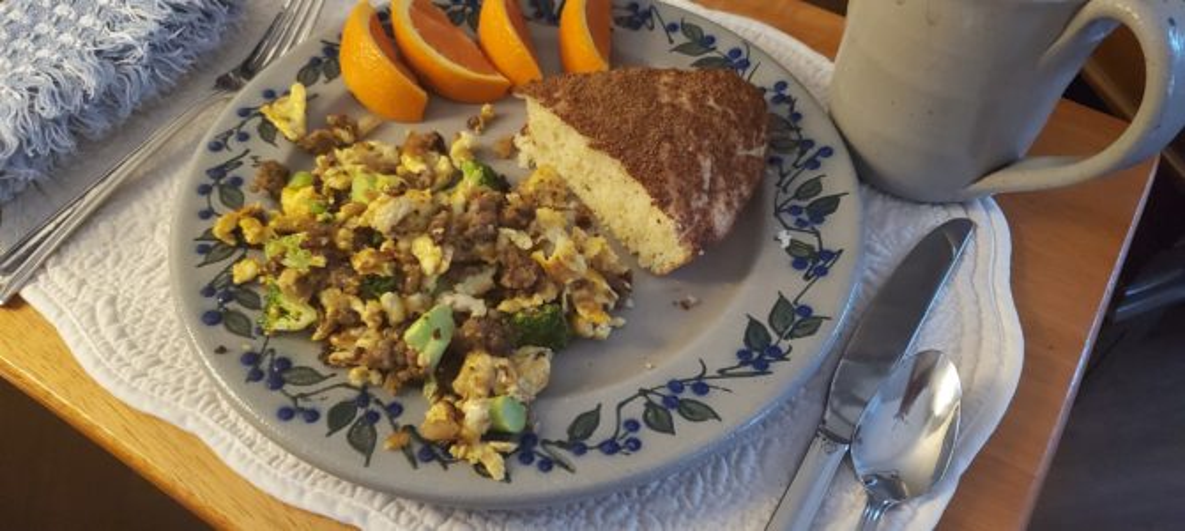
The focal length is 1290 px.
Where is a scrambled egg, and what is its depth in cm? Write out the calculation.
Position in the image: (421, 266)
Edges: (248, 206), (605, 337)
Apparent size = √((605 − 248)² + (337 − 206)²) = 380 px
Physical size ≈ 14.0 cm
Depth = focal length × physical size / apparent size = 1290 × 14.0 / 380 = 47.5 cm
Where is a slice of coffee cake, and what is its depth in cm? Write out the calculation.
Position in the image: (651, 153)
Edges: (527, 114), (756, 184)
Apparent size = √((756 − 527)² + (184 − 114)²) = 239 px
Physical size ≈ 9.5 cm
Depth = focal length × physical size / apparent size = 1290 × 9.5 / 239 = 51.3 cm
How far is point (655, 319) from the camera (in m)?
0.484
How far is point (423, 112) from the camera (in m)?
0.550
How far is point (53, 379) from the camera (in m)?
0.457
